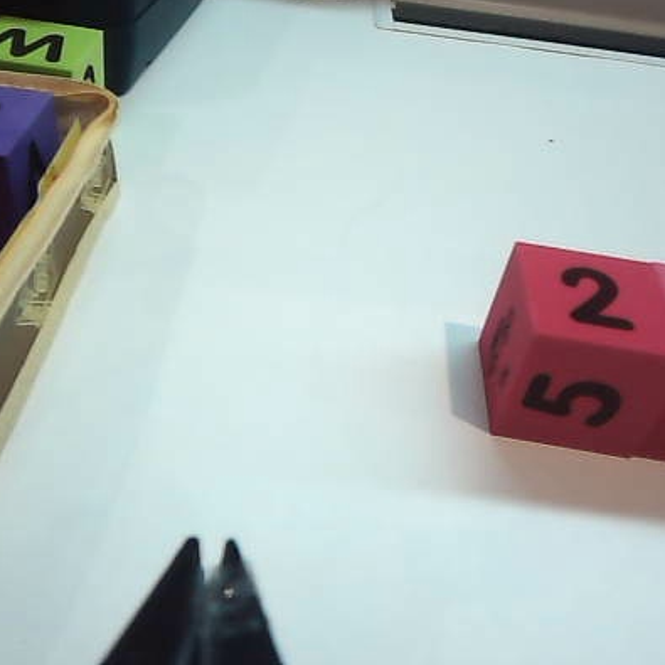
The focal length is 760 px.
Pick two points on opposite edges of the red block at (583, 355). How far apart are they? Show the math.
Actual span ≈ 6.9 cm
Endpoints: (568, 445), (601, 256)
Span in the image = √((601 − 568)² + (445 − 256)²) = 192 px
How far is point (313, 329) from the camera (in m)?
0.307
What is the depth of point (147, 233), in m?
0.345
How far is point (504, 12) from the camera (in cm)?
64.8
